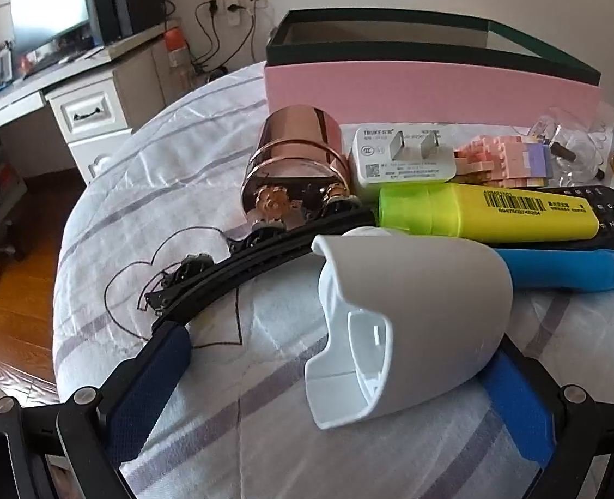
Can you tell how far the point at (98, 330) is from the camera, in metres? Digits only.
0.107

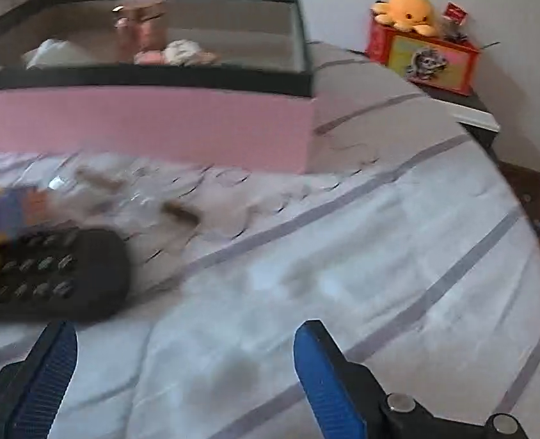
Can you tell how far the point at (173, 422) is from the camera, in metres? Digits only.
0.113

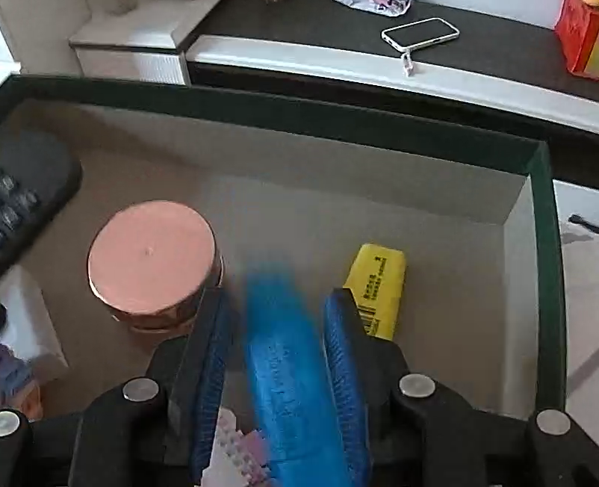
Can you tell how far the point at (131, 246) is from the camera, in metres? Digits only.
0.145

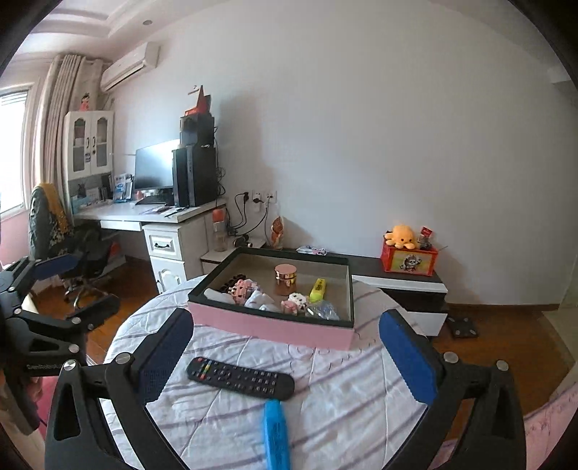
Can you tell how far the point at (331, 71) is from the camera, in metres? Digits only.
1.055

